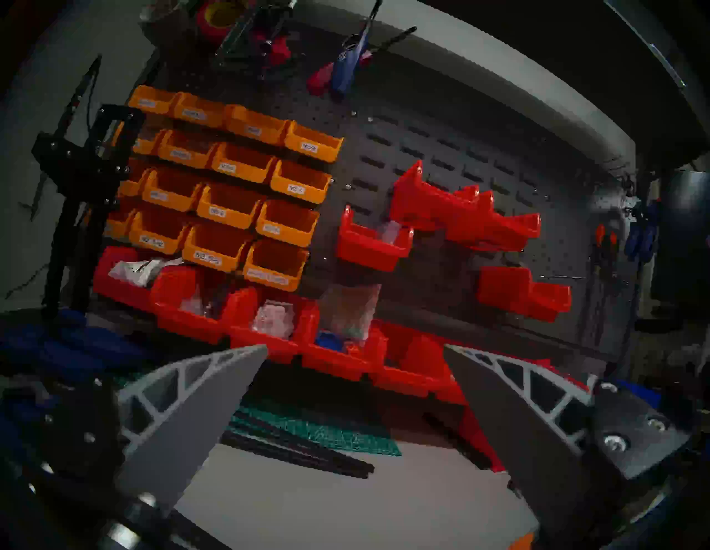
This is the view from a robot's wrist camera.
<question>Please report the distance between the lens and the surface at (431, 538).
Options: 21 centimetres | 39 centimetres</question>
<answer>21 centimetres</answer>
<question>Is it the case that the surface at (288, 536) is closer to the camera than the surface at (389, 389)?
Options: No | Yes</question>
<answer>Yes</answer>
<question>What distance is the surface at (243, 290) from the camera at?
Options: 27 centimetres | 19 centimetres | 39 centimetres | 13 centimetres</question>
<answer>39 centimetres</answer>
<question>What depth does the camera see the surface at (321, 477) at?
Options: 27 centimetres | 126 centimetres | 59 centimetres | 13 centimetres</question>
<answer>27 centimetres</answer>
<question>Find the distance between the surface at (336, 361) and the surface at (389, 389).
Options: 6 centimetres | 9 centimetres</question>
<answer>9 centimetres</answer>
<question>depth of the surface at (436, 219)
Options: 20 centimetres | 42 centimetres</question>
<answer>42 centimetres</answer>
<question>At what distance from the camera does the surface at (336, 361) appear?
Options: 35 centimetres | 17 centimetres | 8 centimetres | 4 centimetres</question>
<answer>35 centimetres</answer>
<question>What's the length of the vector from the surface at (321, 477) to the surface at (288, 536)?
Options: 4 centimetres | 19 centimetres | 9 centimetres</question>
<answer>9 centimetres</answer>
